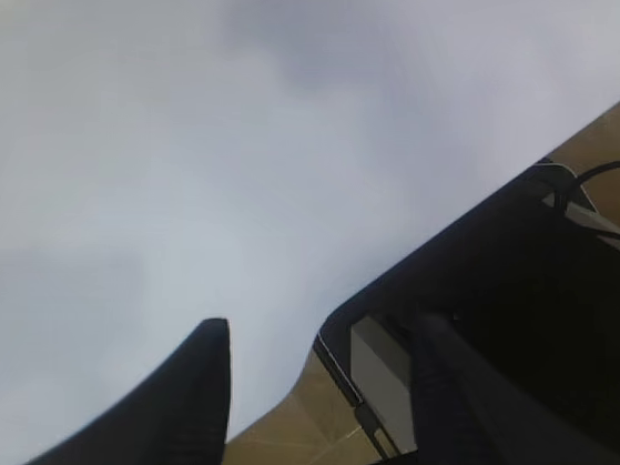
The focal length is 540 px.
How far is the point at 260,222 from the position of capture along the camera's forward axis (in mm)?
304

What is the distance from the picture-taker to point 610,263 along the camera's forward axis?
613 millimetres

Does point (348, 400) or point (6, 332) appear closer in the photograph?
point (6, 332)

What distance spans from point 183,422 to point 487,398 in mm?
47

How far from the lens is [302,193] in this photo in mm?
304

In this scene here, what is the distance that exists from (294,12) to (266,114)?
0.058 m

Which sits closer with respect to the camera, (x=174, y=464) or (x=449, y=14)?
(x=174, y=464)

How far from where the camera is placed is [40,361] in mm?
301

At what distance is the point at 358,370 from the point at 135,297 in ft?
2.169

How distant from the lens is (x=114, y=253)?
0.300 m

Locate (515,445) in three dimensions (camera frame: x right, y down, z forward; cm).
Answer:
(2.7, 2.8, 7.3)

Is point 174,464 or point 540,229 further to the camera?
point 540,229

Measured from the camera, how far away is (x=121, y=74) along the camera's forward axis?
0.965 feet

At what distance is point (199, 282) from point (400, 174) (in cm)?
12.8

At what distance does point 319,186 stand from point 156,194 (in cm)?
9.0

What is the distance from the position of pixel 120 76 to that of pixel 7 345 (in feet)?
0.515

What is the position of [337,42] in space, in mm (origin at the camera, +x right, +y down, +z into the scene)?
(15, -106, 301)

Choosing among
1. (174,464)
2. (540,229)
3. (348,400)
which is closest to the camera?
(174,464)

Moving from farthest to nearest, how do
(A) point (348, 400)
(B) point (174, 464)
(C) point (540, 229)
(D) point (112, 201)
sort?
(A) point (348, 400) > (C) point (540, 229) > (D) point (112, 201) > (B) point (174, 464)

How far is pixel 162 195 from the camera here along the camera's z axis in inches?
11.79

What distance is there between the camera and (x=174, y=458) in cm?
7.9

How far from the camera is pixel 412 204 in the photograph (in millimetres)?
309

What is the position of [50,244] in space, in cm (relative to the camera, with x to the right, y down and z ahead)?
(-14.0, 0.6, 29.7)
